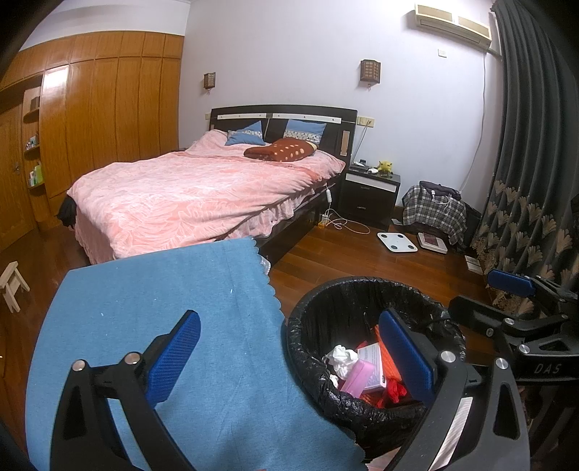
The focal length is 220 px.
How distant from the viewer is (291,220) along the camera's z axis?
134.3cm

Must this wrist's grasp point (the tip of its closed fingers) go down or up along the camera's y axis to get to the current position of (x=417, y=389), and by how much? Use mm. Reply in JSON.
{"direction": "down", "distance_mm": 23}

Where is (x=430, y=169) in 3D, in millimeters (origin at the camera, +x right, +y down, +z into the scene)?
(1347, -739, 1712)

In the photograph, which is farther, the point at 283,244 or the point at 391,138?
the point at 391,138

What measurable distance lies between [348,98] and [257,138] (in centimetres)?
105.3

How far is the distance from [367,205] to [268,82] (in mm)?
1796

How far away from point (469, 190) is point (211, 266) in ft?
7.424

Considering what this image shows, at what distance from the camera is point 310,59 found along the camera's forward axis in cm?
171.4

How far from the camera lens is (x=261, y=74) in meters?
2.021

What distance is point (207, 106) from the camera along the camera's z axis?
253.3cm

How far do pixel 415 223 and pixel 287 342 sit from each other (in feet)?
6.224

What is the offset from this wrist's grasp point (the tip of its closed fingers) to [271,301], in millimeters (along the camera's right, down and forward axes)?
(-36, 74, 306)

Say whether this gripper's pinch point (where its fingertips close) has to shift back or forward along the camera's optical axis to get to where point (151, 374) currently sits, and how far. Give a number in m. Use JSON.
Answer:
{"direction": "back", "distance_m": 0.067}

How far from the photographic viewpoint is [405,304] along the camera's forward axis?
0.446m

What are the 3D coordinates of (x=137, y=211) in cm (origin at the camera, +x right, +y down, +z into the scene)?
(-54.2, -12.7, 65.1)

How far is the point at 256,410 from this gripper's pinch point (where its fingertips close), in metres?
0.218

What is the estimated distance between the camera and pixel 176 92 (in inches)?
100.26

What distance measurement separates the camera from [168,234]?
66.9 centimetres

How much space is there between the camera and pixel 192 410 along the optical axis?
0.221m

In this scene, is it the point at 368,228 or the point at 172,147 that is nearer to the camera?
the point at 368,228

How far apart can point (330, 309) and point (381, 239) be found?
4.712 ft

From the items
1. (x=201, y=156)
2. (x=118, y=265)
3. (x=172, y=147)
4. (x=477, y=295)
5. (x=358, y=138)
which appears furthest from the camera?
(x=172, y=147)

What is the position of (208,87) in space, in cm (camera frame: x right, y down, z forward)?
(-112.0, -219.4, 232.7)

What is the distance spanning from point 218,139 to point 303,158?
3.781 feet

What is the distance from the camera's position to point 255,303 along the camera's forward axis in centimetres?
41.5

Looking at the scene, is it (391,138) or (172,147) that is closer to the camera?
(391,138)

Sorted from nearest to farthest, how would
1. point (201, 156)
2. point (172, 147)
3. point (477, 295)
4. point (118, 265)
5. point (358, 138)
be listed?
point (118, 265) → point (477, 295) → point (201, 156) → point (358, 138) → point (172, 147)
